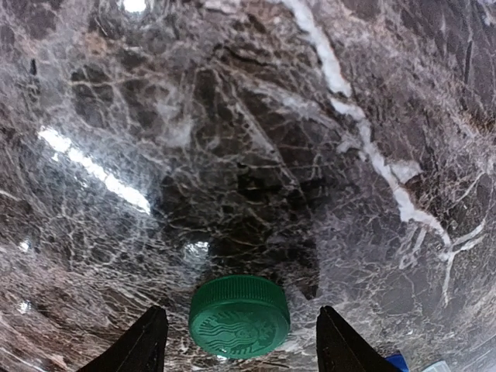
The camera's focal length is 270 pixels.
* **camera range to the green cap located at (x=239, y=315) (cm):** 8.6
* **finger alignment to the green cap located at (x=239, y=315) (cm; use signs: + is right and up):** [-0.1, +1.0]
